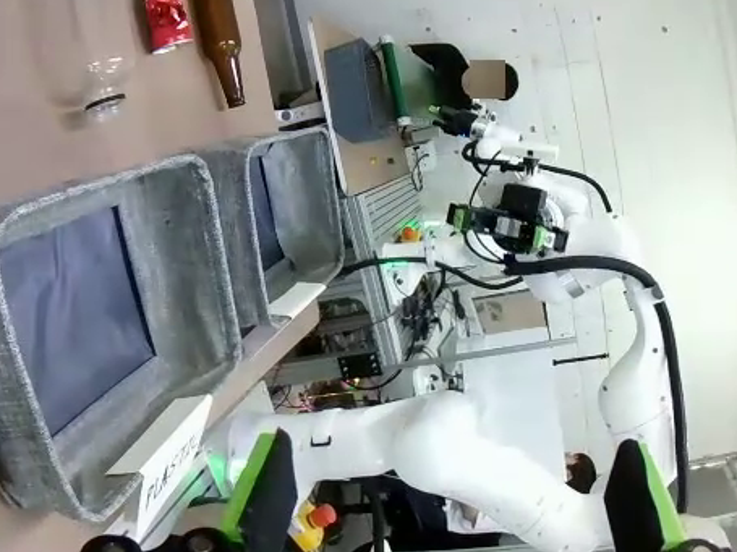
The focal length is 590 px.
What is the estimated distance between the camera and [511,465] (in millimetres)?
793

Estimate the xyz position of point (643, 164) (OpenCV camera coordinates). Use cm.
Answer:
(149.7, -63.1, 294.1)

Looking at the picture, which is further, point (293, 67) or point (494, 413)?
point (293, 67)

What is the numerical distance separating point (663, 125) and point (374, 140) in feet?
6.078

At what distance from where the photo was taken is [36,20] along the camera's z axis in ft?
1.520

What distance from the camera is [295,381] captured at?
214.5 cm

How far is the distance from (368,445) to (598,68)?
2743mm

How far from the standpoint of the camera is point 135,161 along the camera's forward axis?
0.604 metres

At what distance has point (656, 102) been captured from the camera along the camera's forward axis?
283.4 centimetres

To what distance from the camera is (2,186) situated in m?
0.422

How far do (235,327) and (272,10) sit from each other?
10.011 feet

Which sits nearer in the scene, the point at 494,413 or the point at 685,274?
the point at 494,413

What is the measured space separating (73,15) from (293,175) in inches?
17.40

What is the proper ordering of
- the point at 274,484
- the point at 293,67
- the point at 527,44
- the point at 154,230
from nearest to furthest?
the point at 274,484 → the point at 154,230 → the point at 527,44 → the point at 293,67

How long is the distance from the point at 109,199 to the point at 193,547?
0.503 meters

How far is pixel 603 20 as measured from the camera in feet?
9.212

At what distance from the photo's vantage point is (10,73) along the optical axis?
17.01 inches

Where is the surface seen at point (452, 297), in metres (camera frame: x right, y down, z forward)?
(0.359, 0.089, 2.493)

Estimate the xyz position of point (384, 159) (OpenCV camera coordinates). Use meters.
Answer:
(0.058, -0.442, 2.200)

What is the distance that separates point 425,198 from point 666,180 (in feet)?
4.433

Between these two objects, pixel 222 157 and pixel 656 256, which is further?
pixel 656 256

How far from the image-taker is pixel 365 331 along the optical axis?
82.63 inches

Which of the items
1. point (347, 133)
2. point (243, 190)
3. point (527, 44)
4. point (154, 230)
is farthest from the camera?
point (527, 44)
